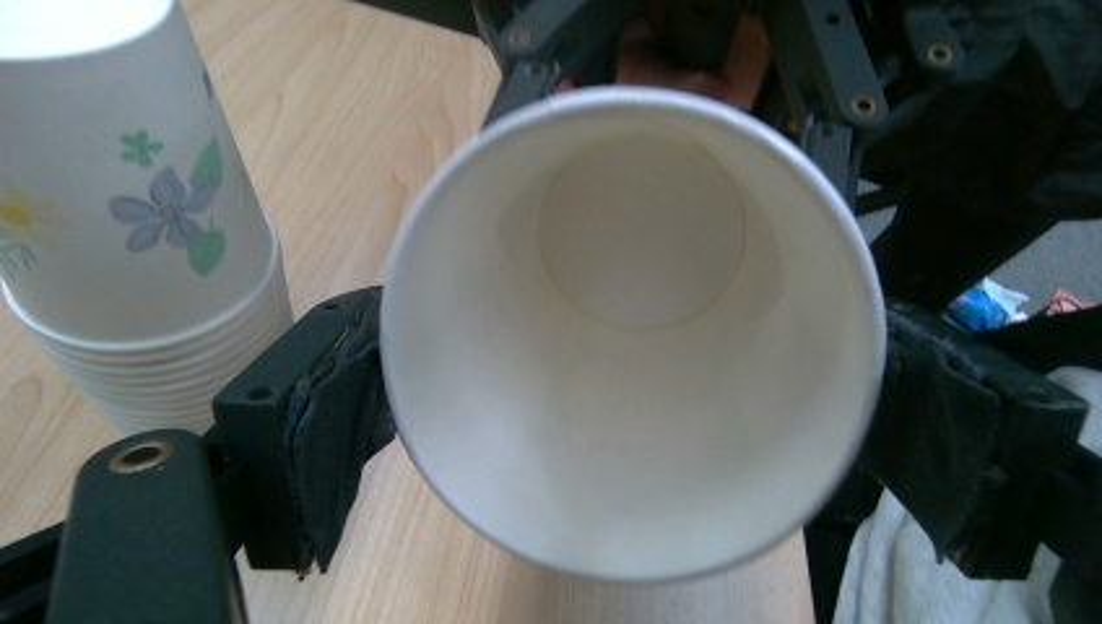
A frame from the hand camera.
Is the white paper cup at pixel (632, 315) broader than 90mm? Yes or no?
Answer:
no
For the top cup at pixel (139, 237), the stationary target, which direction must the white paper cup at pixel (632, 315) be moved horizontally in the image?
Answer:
left
